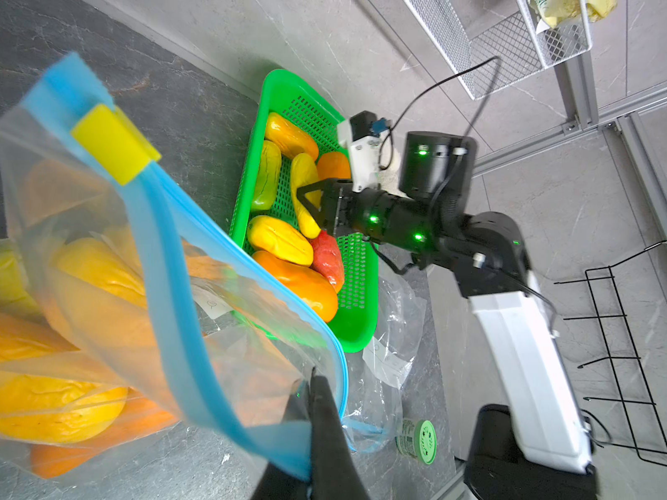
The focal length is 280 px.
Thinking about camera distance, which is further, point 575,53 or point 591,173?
point 591,173

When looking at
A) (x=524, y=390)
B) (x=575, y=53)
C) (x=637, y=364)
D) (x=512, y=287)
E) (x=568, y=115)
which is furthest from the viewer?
(x=568, y=115)

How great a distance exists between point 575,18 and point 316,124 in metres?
0.346

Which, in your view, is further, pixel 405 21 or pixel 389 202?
pixel 405 21

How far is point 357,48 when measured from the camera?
0.461 metres

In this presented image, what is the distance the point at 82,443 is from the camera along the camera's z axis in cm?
19.2

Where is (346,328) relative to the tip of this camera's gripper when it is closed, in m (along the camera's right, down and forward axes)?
(0.026, 0.066, 0.341)

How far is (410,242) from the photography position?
0.317m

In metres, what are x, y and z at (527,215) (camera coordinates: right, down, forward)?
(0.501, -0.087, 0.771)

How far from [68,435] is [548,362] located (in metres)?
0.401

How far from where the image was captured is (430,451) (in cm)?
58.4

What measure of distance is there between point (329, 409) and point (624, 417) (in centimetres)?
83.7

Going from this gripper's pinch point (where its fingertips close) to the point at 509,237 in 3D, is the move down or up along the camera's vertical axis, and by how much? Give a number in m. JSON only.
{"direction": "up", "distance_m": 0.058}

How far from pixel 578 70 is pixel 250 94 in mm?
589

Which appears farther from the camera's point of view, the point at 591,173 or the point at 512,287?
the point at 591,173

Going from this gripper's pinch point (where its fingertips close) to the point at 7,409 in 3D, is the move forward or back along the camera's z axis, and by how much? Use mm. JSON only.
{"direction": "forward", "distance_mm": 60}

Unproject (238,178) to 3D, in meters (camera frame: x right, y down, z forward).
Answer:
(-0.151, -0.107, 0.428)

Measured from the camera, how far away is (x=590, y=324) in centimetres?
67.0

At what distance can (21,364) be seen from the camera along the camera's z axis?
0.163 m

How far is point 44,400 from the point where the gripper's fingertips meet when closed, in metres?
0.193

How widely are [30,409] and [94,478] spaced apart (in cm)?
14.0

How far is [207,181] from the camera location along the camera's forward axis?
38.8 cm

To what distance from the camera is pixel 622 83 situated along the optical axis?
23.44 inches

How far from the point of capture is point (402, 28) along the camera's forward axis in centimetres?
43.8

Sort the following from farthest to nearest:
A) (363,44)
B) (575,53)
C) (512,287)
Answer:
(363,44) > (575,53) > (512,287)

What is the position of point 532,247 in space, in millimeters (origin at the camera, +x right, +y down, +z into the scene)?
(500, -7, 755)

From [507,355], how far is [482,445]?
0.389 ft
